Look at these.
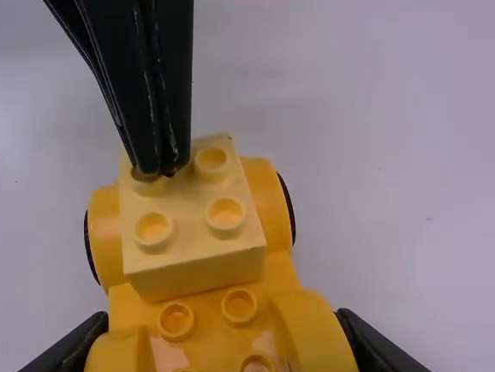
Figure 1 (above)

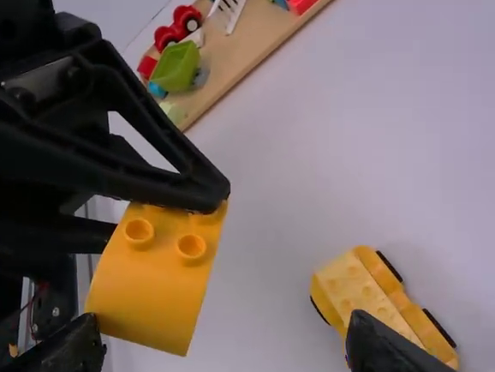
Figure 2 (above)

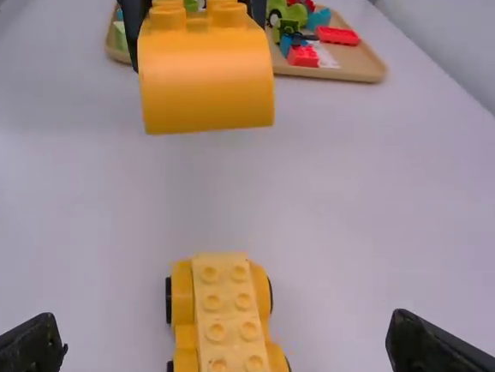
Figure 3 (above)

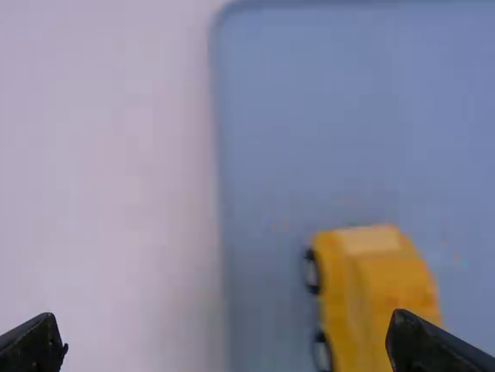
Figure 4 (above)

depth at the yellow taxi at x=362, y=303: 17 centimeters
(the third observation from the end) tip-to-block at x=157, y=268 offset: 2 centimeters left, then 2 centimeters up, then 1 centimeter forward
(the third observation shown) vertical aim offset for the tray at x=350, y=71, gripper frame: 4 centimeters up
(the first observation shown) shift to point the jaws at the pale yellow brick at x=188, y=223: 1 centimeter left, then 3 centimeters up
